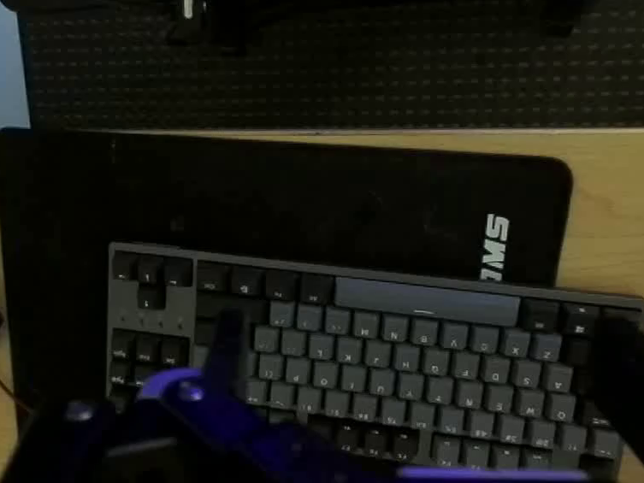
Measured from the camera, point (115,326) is 45.2 centimetres away.
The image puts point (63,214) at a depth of 46.3 centimetres.
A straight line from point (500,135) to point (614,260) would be 10.8 centimetres long.
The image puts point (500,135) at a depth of 39.8 centimetres.
